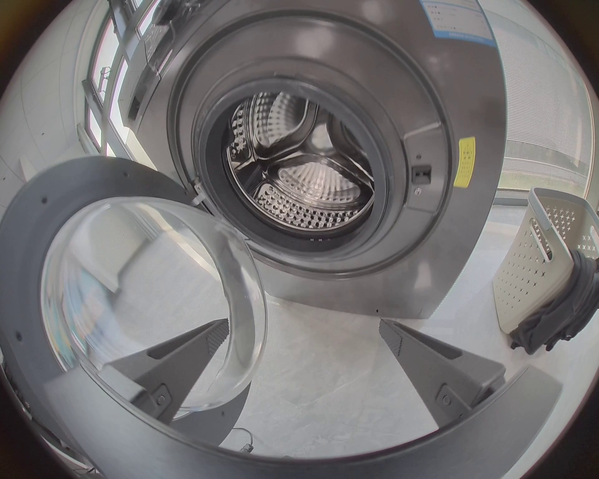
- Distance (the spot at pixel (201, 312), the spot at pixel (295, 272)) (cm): 71.7
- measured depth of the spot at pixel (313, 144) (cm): 42.8
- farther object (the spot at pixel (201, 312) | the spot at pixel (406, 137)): spot at pixel (201, 312)
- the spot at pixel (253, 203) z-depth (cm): 38.2
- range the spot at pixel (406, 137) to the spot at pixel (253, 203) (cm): 33.5
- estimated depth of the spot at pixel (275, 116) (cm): 41.5
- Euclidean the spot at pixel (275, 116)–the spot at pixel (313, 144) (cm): 14.6
